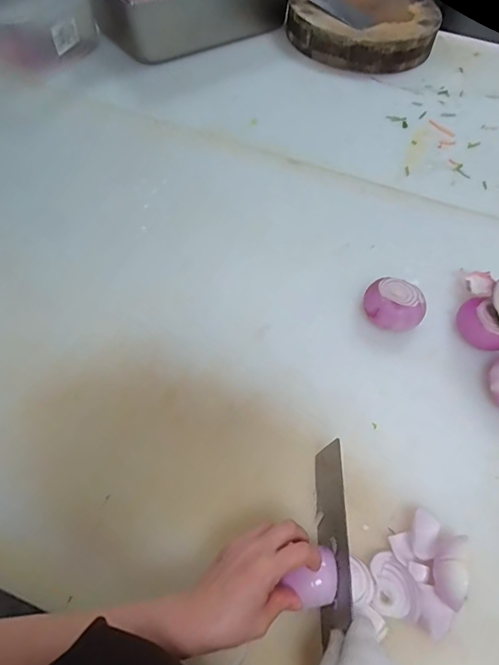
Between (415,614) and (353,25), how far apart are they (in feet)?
3.959

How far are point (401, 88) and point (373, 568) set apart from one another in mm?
1030

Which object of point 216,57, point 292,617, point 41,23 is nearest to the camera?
point 292,617

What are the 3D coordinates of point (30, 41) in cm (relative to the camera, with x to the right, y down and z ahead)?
(-46.9, -62.4, 87.7)

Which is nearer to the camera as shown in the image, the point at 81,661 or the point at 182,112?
the point at 81,661

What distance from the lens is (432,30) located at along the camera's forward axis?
99.1 centimetres

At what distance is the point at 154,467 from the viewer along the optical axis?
532 mm

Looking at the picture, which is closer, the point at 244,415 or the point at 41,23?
the point at 244,415

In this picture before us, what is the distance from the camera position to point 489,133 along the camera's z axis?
894 mm

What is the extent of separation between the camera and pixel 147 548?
486 millimetres

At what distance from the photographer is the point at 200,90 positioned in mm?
917

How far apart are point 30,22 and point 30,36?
0.026 m

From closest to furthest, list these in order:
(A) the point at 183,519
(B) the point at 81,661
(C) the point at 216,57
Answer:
(B) the point at 81,661 < (A) the point at 183,519 < (C) the point at 216,57

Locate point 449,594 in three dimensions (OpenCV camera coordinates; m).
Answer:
(0.203, 0.264, 0.434)

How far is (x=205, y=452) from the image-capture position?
1.782 feet

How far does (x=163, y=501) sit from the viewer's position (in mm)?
512

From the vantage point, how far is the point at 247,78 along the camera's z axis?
942 millimetres

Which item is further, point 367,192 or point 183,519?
point 367,192

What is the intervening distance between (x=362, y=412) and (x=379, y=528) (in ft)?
0.449

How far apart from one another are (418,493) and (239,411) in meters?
0.248

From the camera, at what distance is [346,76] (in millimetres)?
988

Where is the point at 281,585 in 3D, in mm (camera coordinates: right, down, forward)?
(32, 245, 423)

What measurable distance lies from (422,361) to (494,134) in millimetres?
642
